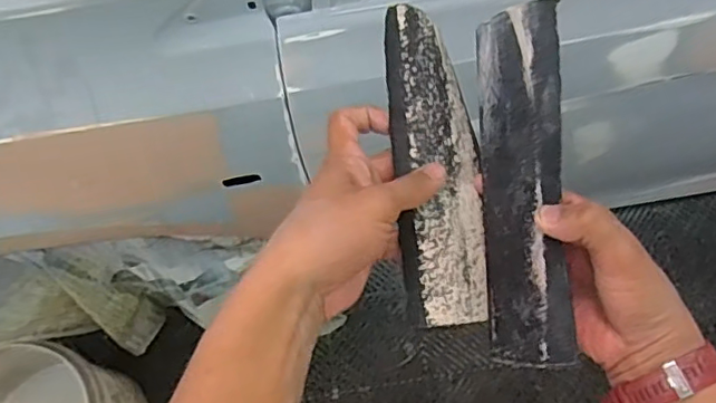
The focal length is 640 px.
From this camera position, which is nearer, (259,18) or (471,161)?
(471,161)

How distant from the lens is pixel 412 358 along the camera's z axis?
1436mm

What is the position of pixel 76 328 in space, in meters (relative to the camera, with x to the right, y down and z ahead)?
(-0.509, 0.231, 1.254)

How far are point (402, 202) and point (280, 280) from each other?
8.6cm

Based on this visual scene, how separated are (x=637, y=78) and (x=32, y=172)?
0.715 metres

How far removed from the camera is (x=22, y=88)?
716 millimetres

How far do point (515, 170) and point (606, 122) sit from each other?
1.479 ft

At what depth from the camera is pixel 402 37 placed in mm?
447

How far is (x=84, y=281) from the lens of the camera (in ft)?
3.523

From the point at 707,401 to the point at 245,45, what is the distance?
54.0cm

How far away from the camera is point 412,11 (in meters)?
0.457

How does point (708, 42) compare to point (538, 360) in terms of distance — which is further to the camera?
point (708, 42)

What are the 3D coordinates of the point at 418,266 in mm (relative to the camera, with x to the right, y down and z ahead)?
(41, 43, 424)

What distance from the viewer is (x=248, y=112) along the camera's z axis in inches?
28.94

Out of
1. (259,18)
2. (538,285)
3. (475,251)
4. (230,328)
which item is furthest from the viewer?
(259,18)

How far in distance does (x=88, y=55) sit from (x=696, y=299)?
53.61 inches

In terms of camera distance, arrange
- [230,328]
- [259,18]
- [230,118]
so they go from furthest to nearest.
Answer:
[230,118], [259,18], [230,328]

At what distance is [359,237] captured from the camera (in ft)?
1.198

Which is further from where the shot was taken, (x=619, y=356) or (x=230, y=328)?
(x=619, y=356)

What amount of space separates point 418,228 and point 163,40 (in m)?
0.400

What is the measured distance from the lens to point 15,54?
2.278 ft

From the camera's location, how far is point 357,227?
1.201ft

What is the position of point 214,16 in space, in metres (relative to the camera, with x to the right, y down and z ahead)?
(-0.144, -0.189, 0.667)
